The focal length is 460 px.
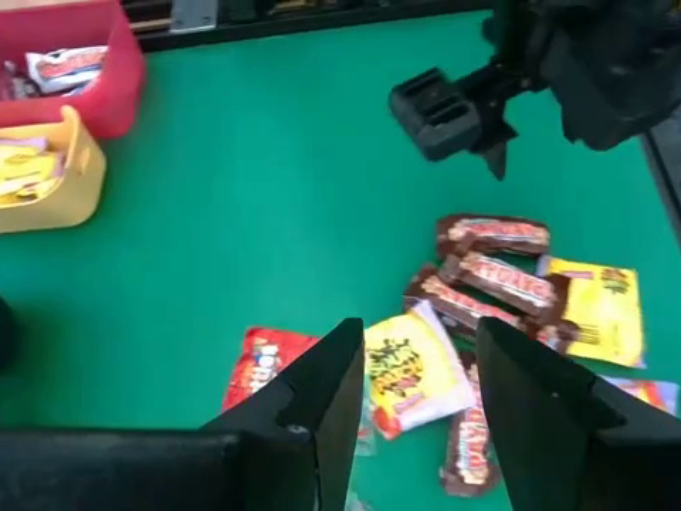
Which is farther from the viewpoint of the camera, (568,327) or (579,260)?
(579,260)

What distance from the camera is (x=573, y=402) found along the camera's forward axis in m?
0.06

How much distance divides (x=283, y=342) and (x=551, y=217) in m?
0.25

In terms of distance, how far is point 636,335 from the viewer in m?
0.32

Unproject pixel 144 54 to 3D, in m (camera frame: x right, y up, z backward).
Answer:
(-0.221, 0.226, -0.526)

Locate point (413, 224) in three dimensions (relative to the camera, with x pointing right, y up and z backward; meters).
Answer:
(0.063, 0.026, -0.395)

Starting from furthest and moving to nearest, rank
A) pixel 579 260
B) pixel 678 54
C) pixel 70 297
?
pixel 70 297 → pixel 579 260 → pixel 678 54

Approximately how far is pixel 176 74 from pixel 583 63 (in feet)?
1.41

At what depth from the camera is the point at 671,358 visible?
1.053 feet

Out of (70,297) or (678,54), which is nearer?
(678,54)

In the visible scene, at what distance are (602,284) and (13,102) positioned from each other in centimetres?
52.8

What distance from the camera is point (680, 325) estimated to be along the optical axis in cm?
33.0

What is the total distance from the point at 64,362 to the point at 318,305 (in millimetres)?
215

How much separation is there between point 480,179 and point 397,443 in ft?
0.76

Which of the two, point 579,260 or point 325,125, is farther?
point 325,125

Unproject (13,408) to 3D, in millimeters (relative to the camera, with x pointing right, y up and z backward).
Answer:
(-261, -122, -374)

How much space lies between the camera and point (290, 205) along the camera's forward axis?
1.375 feet

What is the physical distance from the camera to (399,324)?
1.113 ft

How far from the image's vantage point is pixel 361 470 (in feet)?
1.05

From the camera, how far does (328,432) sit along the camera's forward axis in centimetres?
6.6

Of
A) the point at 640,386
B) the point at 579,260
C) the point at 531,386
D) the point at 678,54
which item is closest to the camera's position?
the point at 531,386

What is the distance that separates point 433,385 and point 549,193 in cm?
20.0

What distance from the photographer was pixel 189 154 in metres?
0.46
